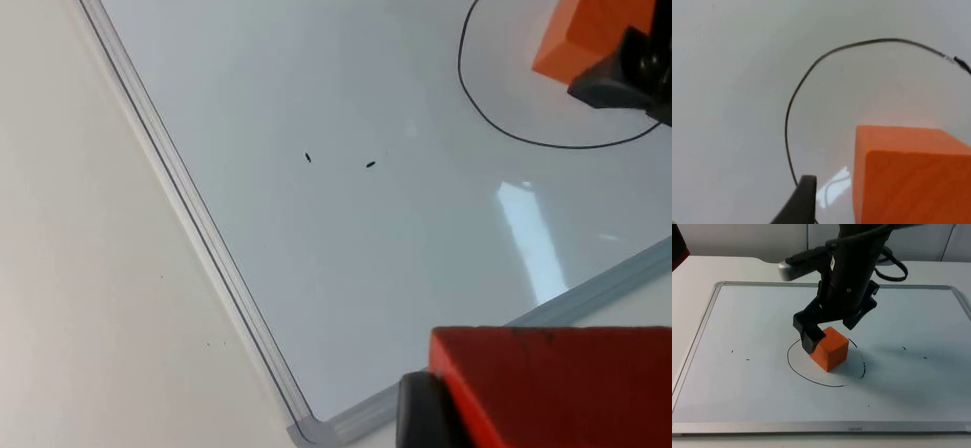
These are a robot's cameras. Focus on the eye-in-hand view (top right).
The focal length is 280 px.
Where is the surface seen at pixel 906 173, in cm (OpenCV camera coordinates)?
(3.5, 2.2, 11.8)

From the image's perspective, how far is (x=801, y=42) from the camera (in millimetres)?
158

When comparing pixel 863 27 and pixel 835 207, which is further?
pixel 835 207

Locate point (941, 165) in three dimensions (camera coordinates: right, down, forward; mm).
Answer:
(49, 18, 116)

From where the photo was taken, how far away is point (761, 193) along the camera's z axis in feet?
0.596

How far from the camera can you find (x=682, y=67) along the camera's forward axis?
166mm

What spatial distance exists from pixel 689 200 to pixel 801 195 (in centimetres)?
12.4

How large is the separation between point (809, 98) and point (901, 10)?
0.068m

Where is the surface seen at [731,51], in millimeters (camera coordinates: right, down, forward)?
(-50, -39, 162)

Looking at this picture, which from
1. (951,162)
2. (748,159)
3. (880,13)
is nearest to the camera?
(951,162)

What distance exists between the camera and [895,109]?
163 mm

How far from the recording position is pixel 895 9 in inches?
5.95

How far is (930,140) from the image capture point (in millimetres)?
137

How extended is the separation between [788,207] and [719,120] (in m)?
0.104

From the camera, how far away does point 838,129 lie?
0.168 meters

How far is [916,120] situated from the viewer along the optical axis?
0.164 meters

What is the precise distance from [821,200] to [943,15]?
12.7 cm

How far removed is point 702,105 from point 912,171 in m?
0.124

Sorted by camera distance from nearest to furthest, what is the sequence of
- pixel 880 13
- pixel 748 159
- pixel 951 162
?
1. pixel 951 162
2. pixel 880 13
3. pixel 748 159

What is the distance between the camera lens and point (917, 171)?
0.117m

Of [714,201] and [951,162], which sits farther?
[714,201]

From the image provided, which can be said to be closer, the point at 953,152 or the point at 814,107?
the point at 953,152
